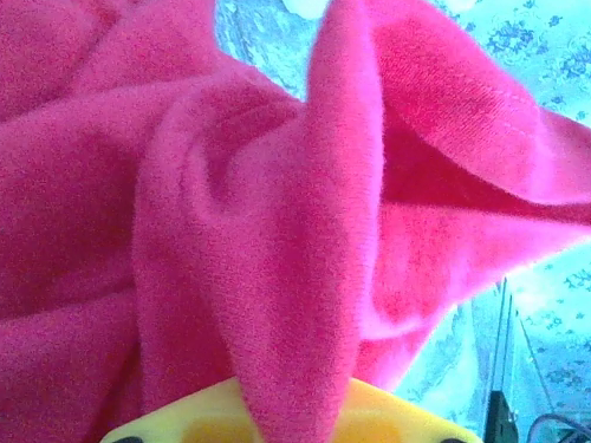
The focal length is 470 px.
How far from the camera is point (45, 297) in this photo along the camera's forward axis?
113mm

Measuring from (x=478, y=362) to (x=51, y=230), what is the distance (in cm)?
48.8

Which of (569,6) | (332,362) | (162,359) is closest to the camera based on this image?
(332,362)

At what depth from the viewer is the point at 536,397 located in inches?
27.01

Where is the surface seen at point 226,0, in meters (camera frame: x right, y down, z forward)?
(-0.039, -0.125, 0.259)

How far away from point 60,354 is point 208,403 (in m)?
0.049

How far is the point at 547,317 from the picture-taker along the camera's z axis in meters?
0.692

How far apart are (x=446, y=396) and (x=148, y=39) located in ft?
1.243

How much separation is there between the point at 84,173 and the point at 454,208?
0.312 ft

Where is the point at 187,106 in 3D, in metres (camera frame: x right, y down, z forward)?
(-0.026, -0.028, 0.112)

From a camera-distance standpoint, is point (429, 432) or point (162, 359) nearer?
point (429, 432)

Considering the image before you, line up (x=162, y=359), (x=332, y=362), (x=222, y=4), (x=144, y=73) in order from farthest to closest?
(x=222, y=4), (x=144, y=73), (x=162, y=359), (x=332, y=362)

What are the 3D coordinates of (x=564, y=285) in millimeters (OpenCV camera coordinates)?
(378, 90, 658)

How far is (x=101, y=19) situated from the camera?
14.5 centimetres

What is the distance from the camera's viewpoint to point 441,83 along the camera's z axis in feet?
0.314

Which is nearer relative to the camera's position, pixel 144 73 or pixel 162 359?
pixel 162 359

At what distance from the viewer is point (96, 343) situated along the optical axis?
0.350 feet

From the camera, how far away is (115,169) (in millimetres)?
115

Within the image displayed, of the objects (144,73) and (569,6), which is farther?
(569,6)

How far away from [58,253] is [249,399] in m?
0.071

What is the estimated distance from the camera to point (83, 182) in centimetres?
11.2

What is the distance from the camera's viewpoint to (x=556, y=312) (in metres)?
0.684

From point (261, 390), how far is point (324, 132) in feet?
0.128
